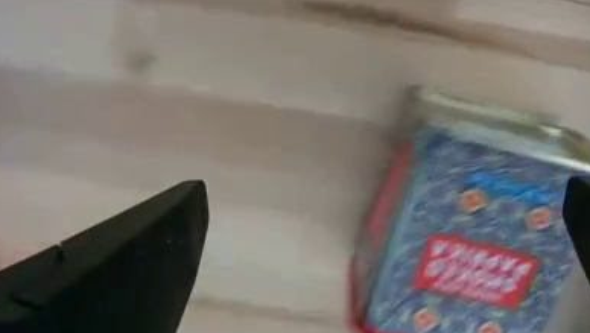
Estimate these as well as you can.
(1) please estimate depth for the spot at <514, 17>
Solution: The depth is 16.5 cm.
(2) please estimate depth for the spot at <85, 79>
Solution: The depth is 19.6 cm.
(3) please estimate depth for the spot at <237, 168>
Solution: The depth is 20.3 cm.
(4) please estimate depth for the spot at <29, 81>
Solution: The depth is 20.0 cm.
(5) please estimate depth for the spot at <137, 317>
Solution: The depth is 8.3 cm.
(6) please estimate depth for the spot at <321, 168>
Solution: The depth is 19.9 cm.
